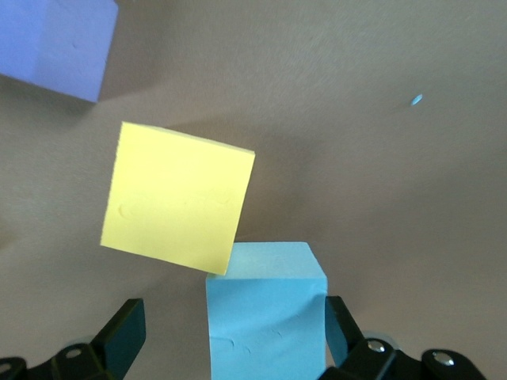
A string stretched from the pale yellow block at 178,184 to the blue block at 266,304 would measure 7.1 centimeters.
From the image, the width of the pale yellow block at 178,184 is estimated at 6.0 centimeters.
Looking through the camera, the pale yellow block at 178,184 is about 14.0 centimeters away.
